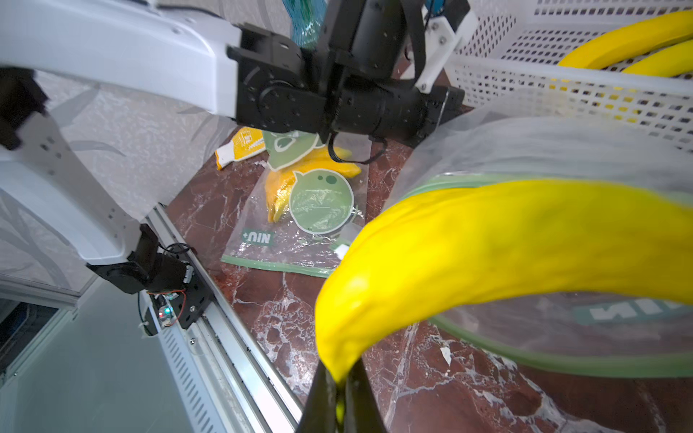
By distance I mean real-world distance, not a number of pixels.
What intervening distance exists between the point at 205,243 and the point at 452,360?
0.49 meters

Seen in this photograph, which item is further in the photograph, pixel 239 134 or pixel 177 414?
pixel 239 134

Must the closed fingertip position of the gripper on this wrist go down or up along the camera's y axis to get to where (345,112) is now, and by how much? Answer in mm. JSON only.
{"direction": "up", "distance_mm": 147}

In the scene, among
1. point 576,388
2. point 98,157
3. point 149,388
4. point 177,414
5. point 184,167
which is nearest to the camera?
point 576,388

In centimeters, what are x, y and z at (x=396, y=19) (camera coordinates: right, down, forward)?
(4.4, -14.2, 18.6)

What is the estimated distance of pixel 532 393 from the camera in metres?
0.23

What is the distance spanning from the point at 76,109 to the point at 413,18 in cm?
71.3

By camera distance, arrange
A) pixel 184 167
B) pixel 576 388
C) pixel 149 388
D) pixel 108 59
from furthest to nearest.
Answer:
pixel 184 167 > pixel 149 388 > pixel 576 388 > pixel 108 59

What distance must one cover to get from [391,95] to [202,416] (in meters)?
0.46

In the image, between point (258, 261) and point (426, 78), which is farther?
point (258, 261)

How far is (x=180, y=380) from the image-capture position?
384 millimetres

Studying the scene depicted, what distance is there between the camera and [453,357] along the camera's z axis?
0.26 meters

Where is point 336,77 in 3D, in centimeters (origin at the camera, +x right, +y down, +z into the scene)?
(-0.1, -11.9, 22.0)

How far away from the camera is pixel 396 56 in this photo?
0.21 metres

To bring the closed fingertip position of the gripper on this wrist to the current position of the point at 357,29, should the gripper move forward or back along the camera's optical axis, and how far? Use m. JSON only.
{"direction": "forward", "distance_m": 0.098}

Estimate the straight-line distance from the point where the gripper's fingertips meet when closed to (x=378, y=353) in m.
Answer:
0.23

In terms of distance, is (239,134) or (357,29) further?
(239,134)

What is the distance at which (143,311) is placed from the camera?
0.49 meters

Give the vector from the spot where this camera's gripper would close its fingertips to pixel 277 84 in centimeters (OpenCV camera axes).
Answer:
(-5.1, -15.4, 10.7)

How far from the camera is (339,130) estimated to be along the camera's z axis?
24.9 cm

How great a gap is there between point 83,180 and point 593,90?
566 millimetres

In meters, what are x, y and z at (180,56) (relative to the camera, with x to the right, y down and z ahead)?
(-0.115, -0.110, 0.177)

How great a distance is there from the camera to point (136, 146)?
615 millimetres

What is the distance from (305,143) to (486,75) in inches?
10.90

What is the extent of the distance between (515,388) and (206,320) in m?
0.45

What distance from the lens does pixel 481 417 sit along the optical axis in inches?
9.12

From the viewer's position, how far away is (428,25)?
0.25 m
